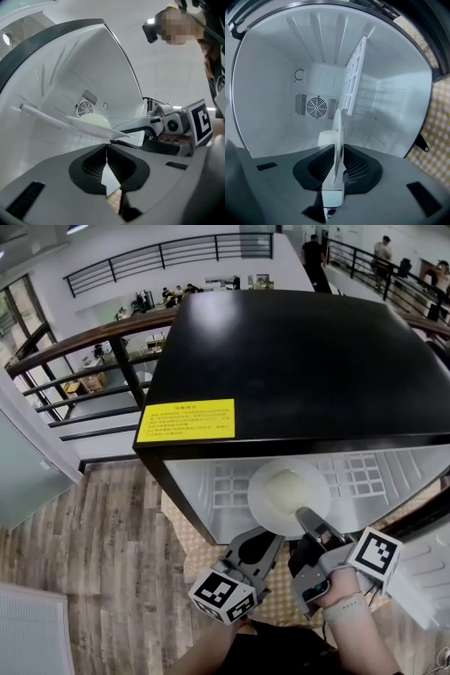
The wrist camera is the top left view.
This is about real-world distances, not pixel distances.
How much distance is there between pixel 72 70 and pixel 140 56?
2557mm

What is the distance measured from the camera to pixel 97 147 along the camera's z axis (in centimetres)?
8.8

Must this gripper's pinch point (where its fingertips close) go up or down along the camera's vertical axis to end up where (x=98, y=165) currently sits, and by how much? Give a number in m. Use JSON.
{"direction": "down", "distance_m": 0.021}

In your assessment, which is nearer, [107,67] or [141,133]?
[107,67]

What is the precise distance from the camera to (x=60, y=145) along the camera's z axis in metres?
0.195

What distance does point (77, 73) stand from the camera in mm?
245

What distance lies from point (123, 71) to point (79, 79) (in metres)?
0.193

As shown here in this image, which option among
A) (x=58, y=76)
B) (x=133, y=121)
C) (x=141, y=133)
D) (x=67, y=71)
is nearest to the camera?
(x=133, y=121)

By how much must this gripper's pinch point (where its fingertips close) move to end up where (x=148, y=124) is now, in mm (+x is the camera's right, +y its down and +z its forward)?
(82, -28, 23)

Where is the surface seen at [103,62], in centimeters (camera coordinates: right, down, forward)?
(-2.8, -17.2, 19.3)

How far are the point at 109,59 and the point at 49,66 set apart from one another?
0.186 meters

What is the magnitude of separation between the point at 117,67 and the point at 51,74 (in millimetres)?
198

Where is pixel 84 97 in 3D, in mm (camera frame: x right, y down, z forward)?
(-130, -73, 284)

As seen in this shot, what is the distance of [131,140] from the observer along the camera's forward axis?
0.976 ft

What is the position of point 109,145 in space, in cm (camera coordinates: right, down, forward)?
(-0.4, 5.2, 9.7)

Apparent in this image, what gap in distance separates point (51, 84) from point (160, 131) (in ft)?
1.051

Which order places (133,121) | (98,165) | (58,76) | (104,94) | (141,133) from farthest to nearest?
(104,94), (141,133), (58,76), (133,121), (98,165)

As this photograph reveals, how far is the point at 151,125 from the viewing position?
131mm

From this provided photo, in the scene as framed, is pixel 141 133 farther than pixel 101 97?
No

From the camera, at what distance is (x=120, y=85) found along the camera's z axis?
28.1 cm

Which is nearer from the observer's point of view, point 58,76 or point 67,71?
point 58,76

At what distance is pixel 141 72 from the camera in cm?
232.4

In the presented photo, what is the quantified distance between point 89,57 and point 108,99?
0.253 meters

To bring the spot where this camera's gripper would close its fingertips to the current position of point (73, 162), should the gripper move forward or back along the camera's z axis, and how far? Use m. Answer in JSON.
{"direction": "back", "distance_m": 0.060}

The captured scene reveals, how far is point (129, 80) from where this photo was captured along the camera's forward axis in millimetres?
253

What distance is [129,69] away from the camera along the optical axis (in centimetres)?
20.6

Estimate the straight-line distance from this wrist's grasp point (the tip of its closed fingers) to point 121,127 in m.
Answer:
0.050
